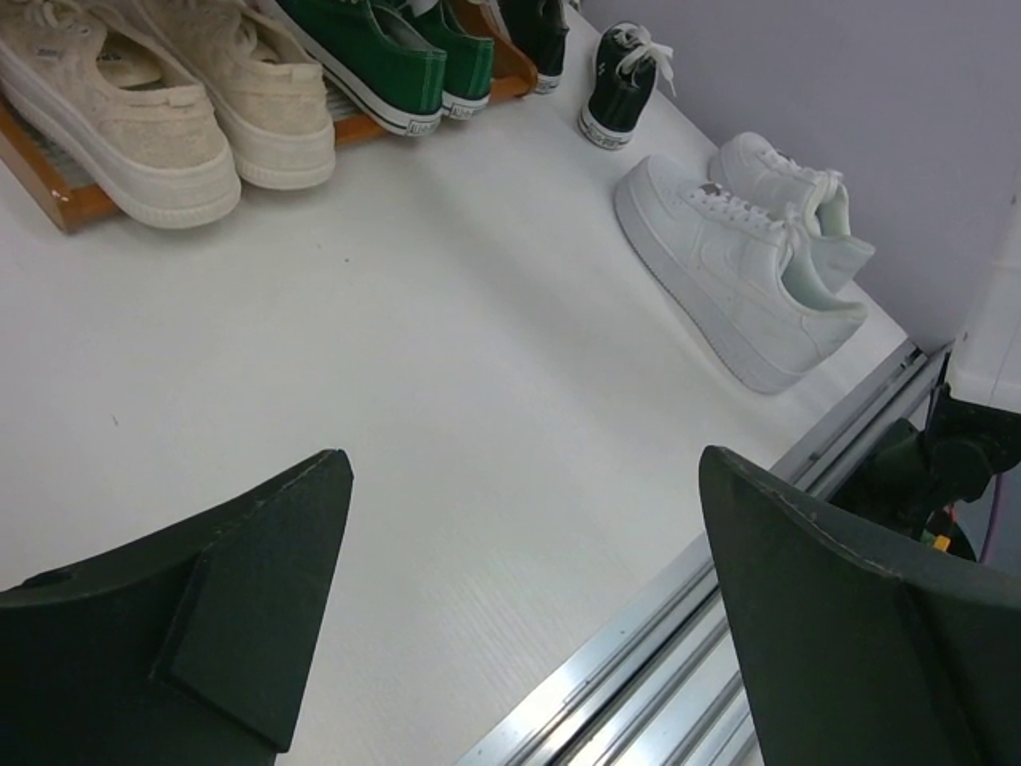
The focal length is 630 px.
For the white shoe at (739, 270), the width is 12 centimetres.
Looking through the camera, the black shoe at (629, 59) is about 70 centimetres away.
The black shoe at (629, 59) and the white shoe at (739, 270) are 31 centimetres apart.
